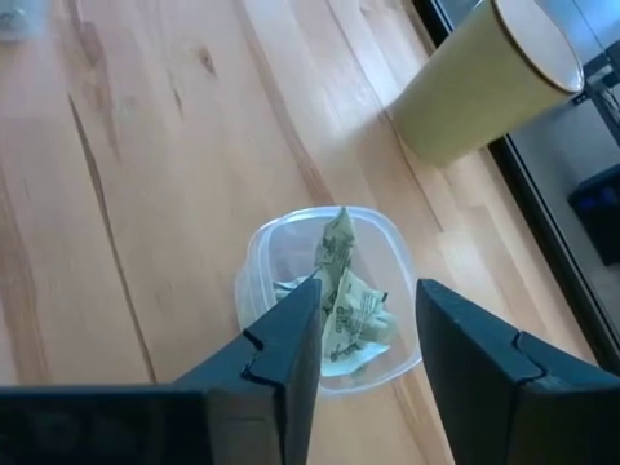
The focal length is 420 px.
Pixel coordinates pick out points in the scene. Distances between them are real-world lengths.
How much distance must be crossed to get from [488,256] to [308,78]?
0.208 metres

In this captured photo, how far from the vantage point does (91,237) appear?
0.201 meters

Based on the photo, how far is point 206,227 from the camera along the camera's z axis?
23.1 cm

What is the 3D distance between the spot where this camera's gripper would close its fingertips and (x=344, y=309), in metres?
0.080

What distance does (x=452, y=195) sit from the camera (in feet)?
1.165

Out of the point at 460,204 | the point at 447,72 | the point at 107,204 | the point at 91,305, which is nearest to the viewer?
the point at 91,305

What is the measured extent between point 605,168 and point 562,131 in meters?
0.363

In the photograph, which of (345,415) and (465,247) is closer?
(345,415)

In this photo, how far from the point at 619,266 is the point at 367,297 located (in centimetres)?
283.2

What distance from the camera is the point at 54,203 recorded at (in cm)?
19.9

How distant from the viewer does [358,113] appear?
33.5 centimetres

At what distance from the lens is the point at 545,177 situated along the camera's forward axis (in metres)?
2.328

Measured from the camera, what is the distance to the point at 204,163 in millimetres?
246

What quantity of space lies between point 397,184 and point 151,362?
214 mm

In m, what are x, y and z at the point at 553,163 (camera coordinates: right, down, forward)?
(1.475, -0.419, 2.429)

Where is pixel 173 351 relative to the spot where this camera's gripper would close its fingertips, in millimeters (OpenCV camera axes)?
(-81, 37, 90)

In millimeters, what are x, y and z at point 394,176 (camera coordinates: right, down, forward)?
(67, -44, 327)

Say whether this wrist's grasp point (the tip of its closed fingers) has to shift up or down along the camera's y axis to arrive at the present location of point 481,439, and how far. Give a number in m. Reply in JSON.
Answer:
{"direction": "down", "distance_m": 0.019}

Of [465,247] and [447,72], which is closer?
[447,72]

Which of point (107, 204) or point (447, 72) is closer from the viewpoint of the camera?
point (107, 204)

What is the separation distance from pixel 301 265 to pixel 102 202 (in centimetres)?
10.2

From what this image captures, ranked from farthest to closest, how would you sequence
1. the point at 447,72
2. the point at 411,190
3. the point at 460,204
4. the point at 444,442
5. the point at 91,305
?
the point at 460,204
the point at 411,190
the point at 447,72
the point at 444,442
the point at 91,305

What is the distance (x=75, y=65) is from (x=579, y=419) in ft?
0.871

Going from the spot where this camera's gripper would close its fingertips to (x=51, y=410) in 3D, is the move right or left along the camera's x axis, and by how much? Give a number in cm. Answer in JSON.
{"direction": "left", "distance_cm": 3.9}

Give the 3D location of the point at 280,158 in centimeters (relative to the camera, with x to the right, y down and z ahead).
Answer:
(-1.8, -4.8, 27.6)

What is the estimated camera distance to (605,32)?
2.750 meters

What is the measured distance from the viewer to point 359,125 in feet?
1.082
